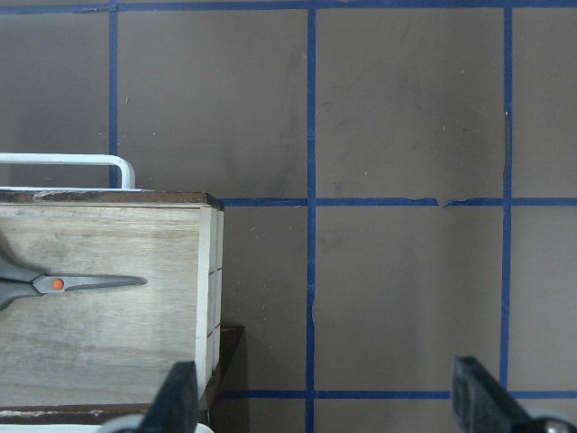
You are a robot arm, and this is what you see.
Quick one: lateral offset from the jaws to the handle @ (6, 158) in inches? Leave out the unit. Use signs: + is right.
-10.6
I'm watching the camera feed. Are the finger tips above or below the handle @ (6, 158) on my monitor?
Below.
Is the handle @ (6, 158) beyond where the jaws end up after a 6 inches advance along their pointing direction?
Yes.
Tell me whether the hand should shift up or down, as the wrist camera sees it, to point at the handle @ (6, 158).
up
